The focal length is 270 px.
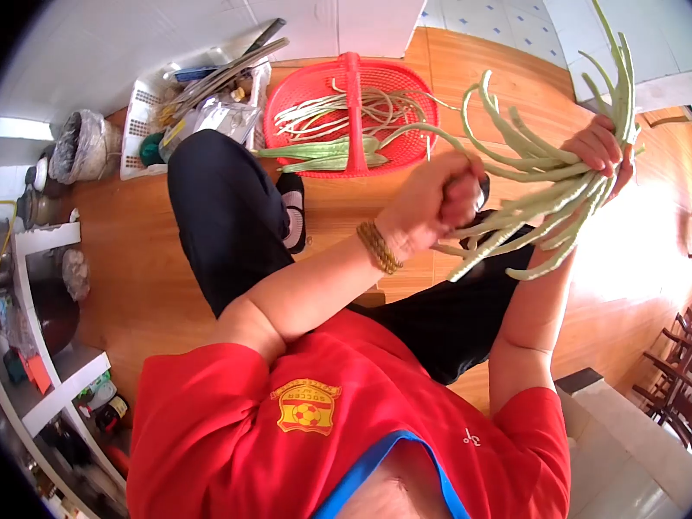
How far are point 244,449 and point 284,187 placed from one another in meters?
0.68

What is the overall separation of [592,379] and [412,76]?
1492mm

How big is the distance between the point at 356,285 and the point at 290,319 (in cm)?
8.1

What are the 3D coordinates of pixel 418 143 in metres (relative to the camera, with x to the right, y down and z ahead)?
(0.189, -0.311, 0.647)

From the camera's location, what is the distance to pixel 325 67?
552 millimetres

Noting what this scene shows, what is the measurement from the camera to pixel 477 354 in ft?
1.18

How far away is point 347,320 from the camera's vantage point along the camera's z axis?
0.36 metres

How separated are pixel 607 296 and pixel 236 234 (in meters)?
1.52

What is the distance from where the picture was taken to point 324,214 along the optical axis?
70.6 cm

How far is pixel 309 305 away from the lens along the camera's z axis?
0.28 meters

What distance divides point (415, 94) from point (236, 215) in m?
0.57

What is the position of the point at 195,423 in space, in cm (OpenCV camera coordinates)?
(-9.6, 10.0, 12.2)

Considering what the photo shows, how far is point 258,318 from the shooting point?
0.26 meters

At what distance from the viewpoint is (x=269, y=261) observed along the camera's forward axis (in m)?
0.37

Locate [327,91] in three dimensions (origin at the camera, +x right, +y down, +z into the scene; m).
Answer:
(-0.059, -0.464, 0.630)

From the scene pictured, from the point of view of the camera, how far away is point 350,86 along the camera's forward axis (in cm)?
41.8

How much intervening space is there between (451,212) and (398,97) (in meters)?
0.54

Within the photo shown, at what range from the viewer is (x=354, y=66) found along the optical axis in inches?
16.25
